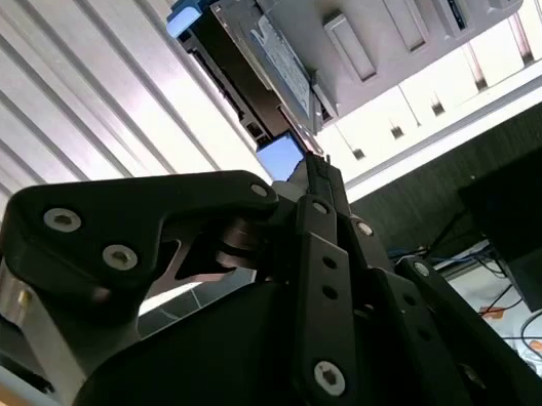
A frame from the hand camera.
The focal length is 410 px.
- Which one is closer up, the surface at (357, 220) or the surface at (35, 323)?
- The surface at (35, 323).
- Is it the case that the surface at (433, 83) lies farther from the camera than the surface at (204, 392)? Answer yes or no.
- Yes.
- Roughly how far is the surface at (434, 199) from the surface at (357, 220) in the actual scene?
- 1.290 meters.
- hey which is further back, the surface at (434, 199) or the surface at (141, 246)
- The surface at (434, 199).
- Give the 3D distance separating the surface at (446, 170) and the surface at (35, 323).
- 1.326 meters.
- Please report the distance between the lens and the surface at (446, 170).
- 1.254 meters.
